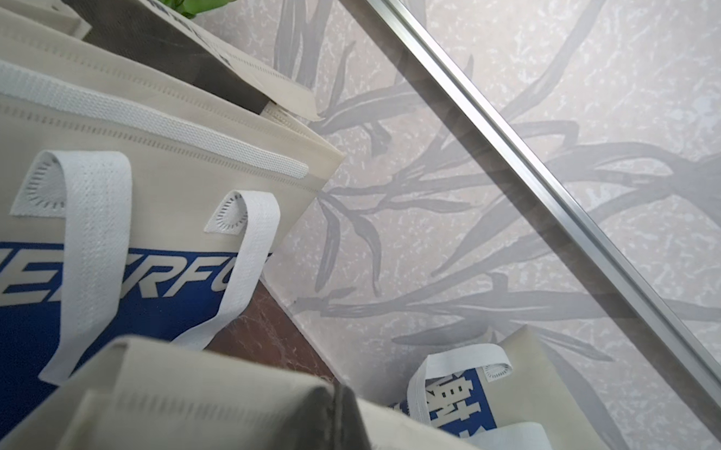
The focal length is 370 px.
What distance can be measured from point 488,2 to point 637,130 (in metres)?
0.235

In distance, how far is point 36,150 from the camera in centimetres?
13.0

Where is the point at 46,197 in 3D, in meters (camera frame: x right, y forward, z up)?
(-0.131, 0.141, 0.011)

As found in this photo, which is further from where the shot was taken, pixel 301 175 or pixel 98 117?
pixel 301 175

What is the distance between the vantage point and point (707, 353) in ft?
1.546

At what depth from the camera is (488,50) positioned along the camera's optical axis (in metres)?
0.481

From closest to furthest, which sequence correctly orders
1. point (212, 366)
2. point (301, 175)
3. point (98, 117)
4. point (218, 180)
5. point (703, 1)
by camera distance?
point (212, 366), point (98, 117), point (218, 180), point (301, 175), point (703, 1)

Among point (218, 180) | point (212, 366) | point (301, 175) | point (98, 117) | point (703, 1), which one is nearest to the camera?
point (212, 366)

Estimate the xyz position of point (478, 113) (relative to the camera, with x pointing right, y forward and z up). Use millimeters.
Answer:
(146, 464, 133)

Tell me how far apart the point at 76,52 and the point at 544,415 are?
450 millimetres

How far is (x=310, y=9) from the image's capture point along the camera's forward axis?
0.507m

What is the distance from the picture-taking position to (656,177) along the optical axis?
0.480m

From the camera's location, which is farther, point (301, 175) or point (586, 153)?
point (586, 153)

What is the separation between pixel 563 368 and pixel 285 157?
51.4 centimetres

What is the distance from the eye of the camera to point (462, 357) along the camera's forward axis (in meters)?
0.449

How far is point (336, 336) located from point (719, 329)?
1.618 feet

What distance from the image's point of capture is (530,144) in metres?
0.496

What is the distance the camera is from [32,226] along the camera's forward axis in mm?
143

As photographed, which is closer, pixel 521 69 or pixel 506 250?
pixel 521 69

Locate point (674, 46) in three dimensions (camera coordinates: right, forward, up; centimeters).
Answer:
(36.5, 44.7, 19.7)

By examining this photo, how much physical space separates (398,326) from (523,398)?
20.6 cm

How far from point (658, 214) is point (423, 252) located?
288 mm

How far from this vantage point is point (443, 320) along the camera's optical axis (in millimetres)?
569
